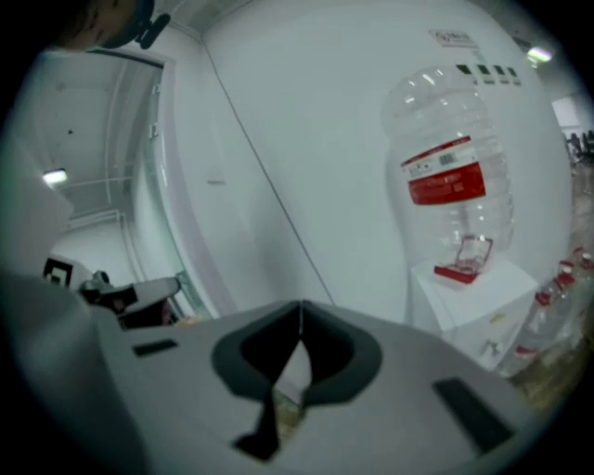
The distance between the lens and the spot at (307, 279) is 58.7 centimetres.
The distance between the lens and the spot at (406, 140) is 22.4 centimetres.
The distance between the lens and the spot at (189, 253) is 42.5 centimetres.
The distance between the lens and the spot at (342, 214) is 46.9 centimetres.
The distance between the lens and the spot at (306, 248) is 55.2 centimetres.
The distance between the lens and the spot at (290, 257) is 59.0 centimetres.
